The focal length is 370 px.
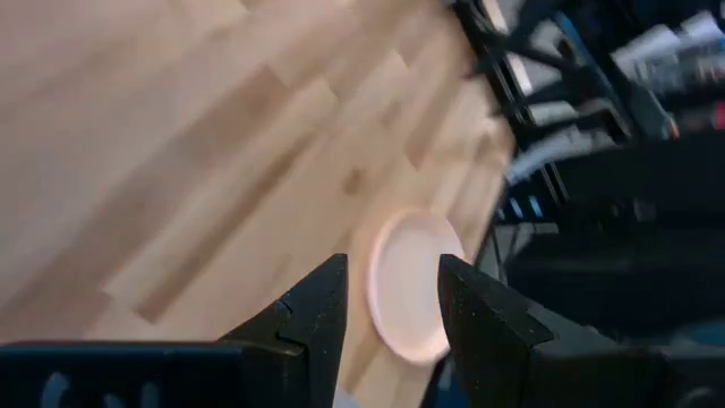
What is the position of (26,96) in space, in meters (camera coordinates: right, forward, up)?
(-0.208, 0.224, 0.068)

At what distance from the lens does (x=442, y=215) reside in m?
0.495

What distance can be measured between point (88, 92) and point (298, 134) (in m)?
0.170

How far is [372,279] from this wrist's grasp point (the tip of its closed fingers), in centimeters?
29.6

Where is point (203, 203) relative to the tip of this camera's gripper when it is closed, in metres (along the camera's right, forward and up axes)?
(-0.140, 0.184, 0.022)

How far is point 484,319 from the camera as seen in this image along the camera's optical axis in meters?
0.075

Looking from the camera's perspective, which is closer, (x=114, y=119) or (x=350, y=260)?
(x=114, y=119)

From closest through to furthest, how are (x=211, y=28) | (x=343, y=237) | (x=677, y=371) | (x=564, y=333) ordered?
(x=677, y=371)
(x=564, y=333)
(x=211, y=28)
(x=343, y=237)

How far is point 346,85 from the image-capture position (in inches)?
16.49

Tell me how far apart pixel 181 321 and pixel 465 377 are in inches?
9.86

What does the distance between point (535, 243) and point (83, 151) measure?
9.084ft

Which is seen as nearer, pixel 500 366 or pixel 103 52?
pixel 500 366

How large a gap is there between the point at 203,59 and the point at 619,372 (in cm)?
34.1

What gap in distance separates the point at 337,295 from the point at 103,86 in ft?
0.875

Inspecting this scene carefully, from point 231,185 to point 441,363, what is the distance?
0.359 m

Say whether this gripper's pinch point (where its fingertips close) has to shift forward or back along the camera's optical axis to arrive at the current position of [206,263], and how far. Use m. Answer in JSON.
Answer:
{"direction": "forward", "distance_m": 0.181}

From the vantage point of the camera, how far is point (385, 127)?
460mm

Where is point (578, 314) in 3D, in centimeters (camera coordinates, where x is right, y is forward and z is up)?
(107.0, 182.4, -53.6)

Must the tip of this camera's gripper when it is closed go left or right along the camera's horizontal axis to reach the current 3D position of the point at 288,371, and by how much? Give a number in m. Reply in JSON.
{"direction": "left", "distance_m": 0.020}

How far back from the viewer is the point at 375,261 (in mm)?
406

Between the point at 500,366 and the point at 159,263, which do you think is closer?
the point at 500,366

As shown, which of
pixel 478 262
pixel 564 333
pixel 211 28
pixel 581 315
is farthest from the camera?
pixel 581 315

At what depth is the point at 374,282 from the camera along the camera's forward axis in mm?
401

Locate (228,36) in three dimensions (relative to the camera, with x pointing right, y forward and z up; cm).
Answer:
(-12.1, 32.2, 15.1)

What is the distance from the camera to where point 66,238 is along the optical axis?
230 mm

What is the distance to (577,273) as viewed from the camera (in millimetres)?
2081

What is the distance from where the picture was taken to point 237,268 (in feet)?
1.010
